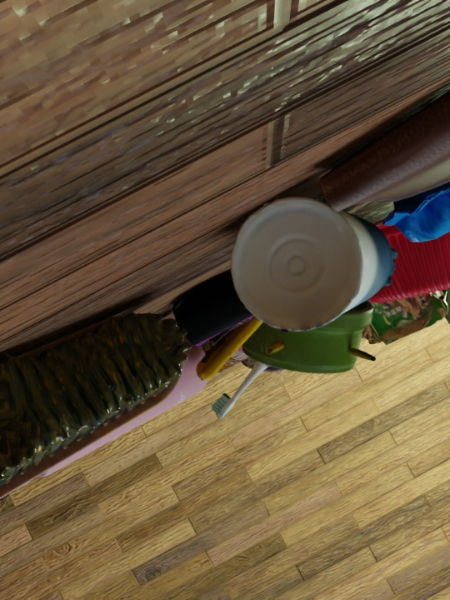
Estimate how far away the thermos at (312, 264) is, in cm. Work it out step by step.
Edges: (230, 266), (395, 266)
True size across the view ≈ 9.9 cm
Apparent size = 395 - 230 = 165 px
Focal length ≈ 760 px
Depth = focal length * true size / apparent size = 760 * 9.9 / 165 = 45.6 cm
